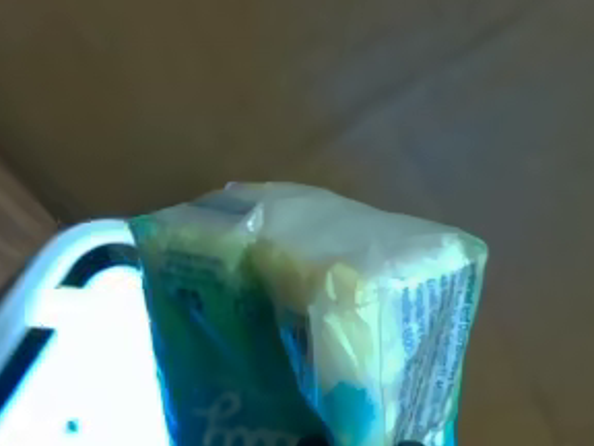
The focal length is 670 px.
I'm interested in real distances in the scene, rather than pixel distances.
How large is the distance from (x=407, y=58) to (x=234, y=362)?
140 millimetres

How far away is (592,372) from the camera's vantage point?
8.86 inches

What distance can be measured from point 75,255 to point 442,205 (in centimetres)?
11.6

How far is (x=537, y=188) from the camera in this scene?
0.21m

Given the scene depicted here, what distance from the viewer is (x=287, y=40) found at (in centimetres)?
22.5

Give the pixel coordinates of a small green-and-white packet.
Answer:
[316, 335]

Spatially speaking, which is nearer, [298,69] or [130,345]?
[130,345]

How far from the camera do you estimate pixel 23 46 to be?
10.77 inches

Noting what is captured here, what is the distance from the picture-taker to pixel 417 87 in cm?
21.1

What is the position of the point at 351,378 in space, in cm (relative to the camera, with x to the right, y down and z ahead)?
(0.7, 1.9, 8.3)

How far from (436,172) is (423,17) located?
0.165ft

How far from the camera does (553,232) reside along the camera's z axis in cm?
21.0

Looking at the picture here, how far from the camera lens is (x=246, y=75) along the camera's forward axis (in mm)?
237

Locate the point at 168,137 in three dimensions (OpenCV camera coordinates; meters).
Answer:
(-0.048, -0.032, 0.262)

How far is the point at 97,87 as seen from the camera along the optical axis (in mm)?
267

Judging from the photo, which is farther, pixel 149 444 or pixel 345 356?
pixel 149 444

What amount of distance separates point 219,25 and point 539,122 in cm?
11.2

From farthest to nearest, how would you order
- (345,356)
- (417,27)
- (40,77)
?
(40,77)
(417,27)
(345,356)
